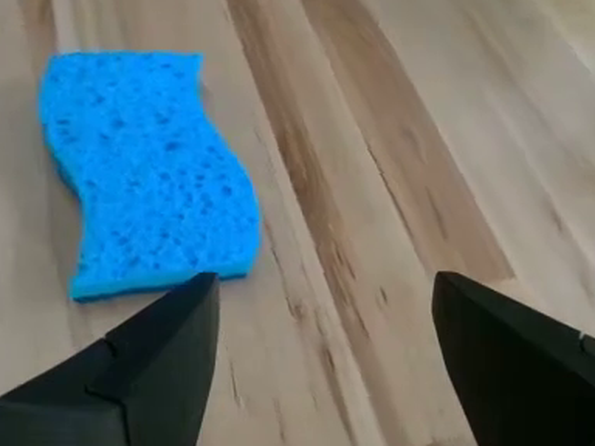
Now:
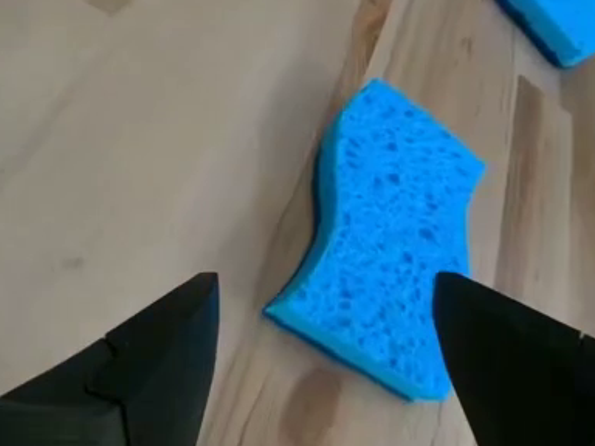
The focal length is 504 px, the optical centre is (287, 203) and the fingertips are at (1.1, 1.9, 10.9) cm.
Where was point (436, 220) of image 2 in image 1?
[174, 129]
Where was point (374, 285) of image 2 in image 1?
[145, 218]
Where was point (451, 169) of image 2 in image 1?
[167, 79]
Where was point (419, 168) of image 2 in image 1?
[135, 99]
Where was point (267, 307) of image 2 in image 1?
[71, 295]
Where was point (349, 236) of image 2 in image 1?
[100, 196]
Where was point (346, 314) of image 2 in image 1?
[131, 255]
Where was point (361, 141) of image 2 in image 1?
[68, 115]
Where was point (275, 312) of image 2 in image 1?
[76, 295]
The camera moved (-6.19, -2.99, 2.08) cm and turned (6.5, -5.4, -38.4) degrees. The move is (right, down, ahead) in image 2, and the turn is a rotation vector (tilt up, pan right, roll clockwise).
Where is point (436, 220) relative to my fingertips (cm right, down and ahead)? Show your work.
In image 1: (174, 129)
Lens distortion: small
Corrected for the turn = (174, 129) rotated by (-6.5, 5.4, 38.4) degrees = (271, 146)
Parallax in x = 271 − 436 = -165 px
Pixels from centre = 271 − 287 = -16 px
Depth = (focal length × move right − pixels from centre × move ahead) / parallax = (504 × (-6.19) − (-16) × 2.08) / (-165) = (-3119.76 − (-33.28)) / (-165) = -3086.48 / (-165) = 18.7 cm
Right of the camera = (x − centre x) × depth / focal length = (436 − 287) × 18.7 / 504 = 5.5 cm
Down from the camera = (y − centre y) × depth / focal length = (220 − 203) × 18.7 / 504 = 0.6 cm
Offset = (right, down, depth) − fingertips = (5.5, 0.6, 18.7) − (1.1, 1.9, 10.9) = (4.4, -1.3, 7.8) cm
Between the fingers? no
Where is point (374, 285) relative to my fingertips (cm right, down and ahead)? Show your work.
In image 1: (145, 218)
Lens distortion: small
Corrected for the turn = (145, 218) rotated by (-6.5, 5.4, 38.4) degrees = (194, 196)
Parallax in x = 194 − 374 = -180 px
Pixels from centre = 194 − 287 = -93 px
Depth = (focal length × move right − pixels from centre × move ahead) / parallax = (504 × (-6.19) − (-93) × 2.08) / (-180) = (-3119.76 − (-193.44)) / (-180) = -2926.32 / (-180) = 16.3 cm
Right of the camera = (x − centre x) × depth / focal length = (374 − 287) × 16.3 / 504 = 2.8 cm
Down from the camera = (y − centre y) × depth / focal length = (285 − 203) × 16.3 / 504 = 2.7 cm
Offset = (right, down, depth) − fingertips = (2.8, 2.7, 16.3) − (1.1, 1.9, 10.9) = (1.7, 0.8, 5.4) cm
Between the fingers? no
